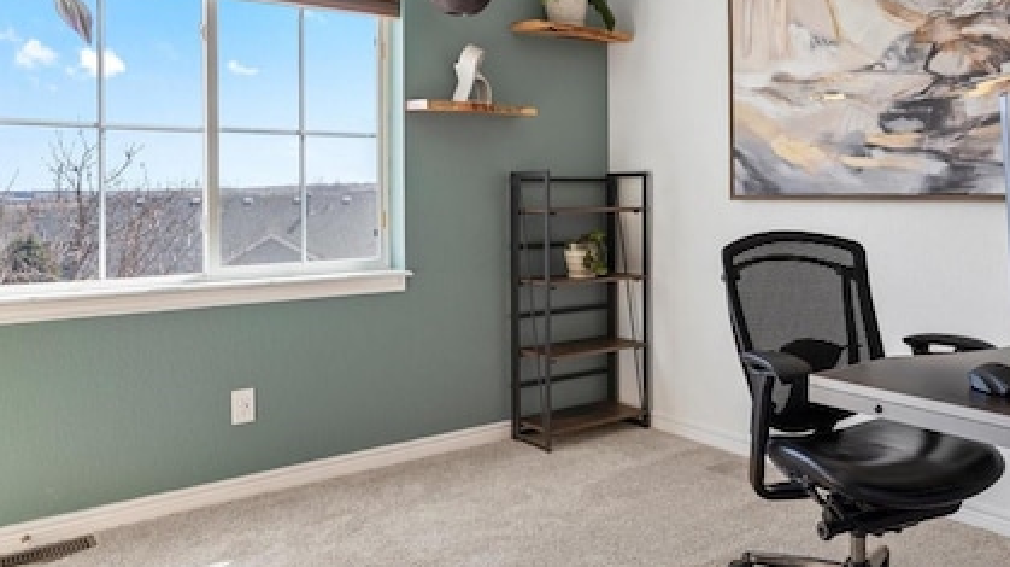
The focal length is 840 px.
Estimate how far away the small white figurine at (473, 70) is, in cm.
358.4
